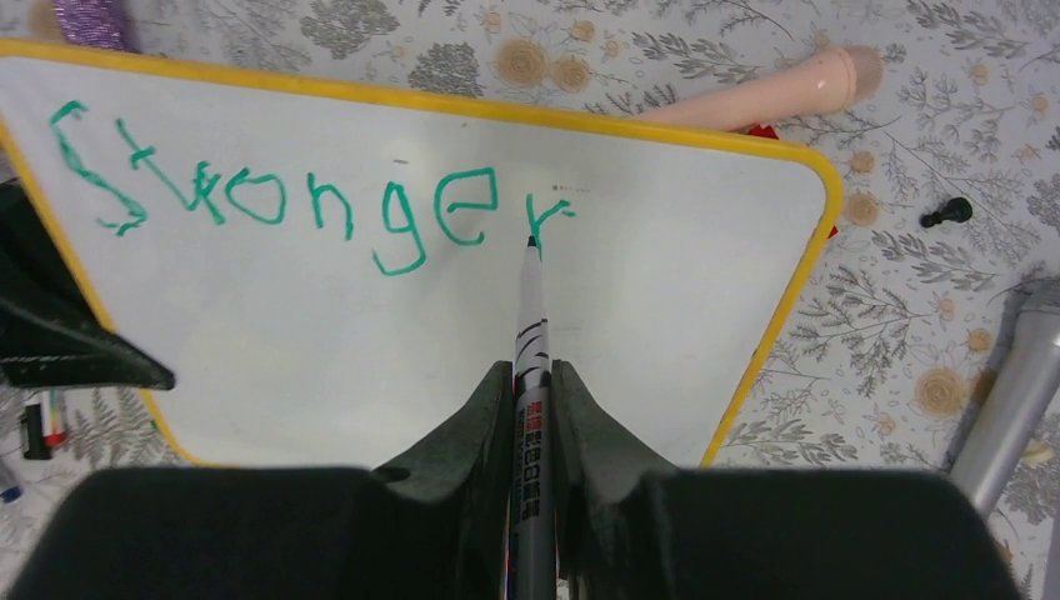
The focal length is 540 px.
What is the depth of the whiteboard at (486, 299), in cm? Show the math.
True size ≈ 35.0 cm
Edges: (58, 244), (774, 337)
Apparent size = √((774 - 58)² + (337 - 244)²) = 722 px
Depth = focal length · true size / apparent size = 540 · 35.0 / 722 = 26.2 cm
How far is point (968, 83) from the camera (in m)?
0.450
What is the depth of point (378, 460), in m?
0.350
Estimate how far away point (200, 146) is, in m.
0.223
